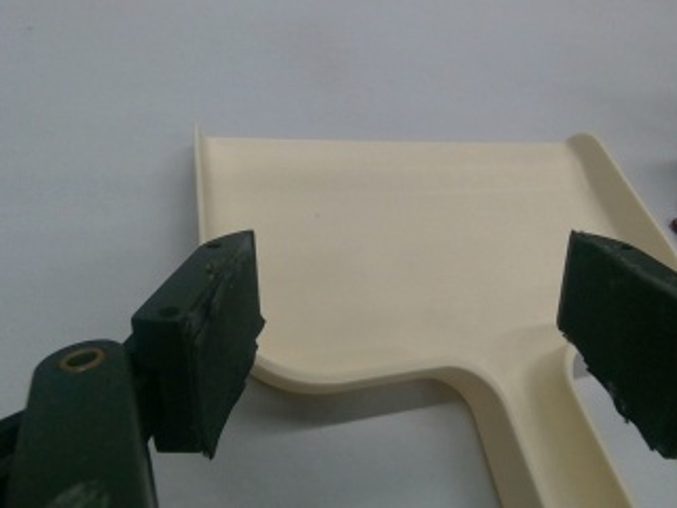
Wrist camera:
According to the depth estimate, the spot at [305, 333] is 0.143 metres from the camera.
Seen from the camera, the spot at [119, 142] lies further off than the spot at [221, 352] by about 0.097 metres.
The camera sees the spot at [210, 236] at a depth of 0.156 metres.
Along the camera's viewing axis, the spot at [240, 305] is 0.084 metres out.
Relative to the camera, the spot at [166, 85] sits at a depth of 0.193 metres.
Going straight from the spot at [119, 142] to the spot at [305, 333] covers 0.100 metres.
